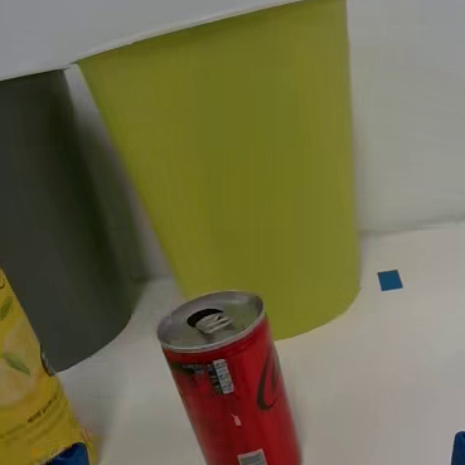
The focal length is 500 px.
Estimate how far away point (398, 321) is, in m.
0.39
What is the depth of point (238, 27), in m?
0.28
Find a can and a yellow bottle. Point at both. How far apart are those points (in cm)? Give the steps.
Can: pixel (223, 362), depth ~ 21.7 cm
Yellow bottle: pixel (18, 412), depth ~ 26.2 cm
Gap in the image plane ~ 11.8 cm
Depth gap = 26.2 - 21.7 = 4.5 cm
Distance = sqrt(gap in the image plane**2 + depth gap**2) = sqrt(11.8**2 + 4.5**2) = 12.6 cm
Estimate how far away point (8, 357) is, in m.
0.25
